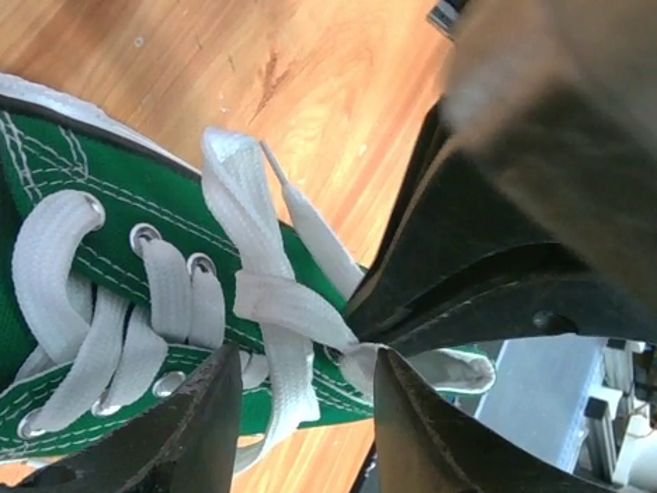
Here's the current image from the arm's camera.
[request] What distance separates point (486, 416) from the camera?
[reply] 19.4 inches
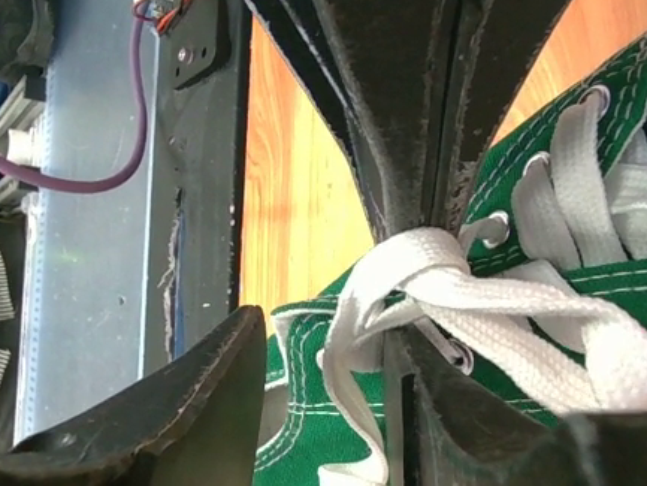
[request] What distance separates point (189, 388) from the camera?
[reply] 3.9 inches
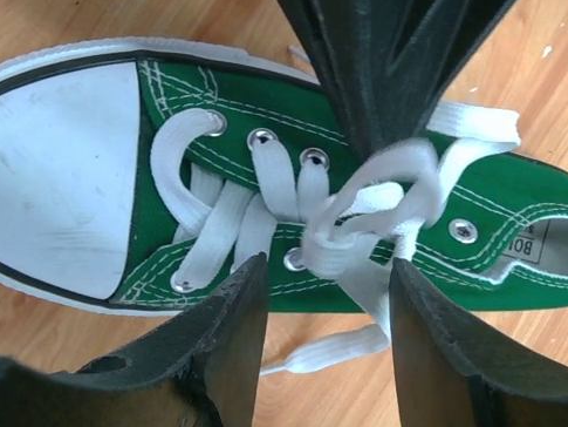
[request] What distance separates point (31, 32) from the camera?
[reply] 6.9 inches
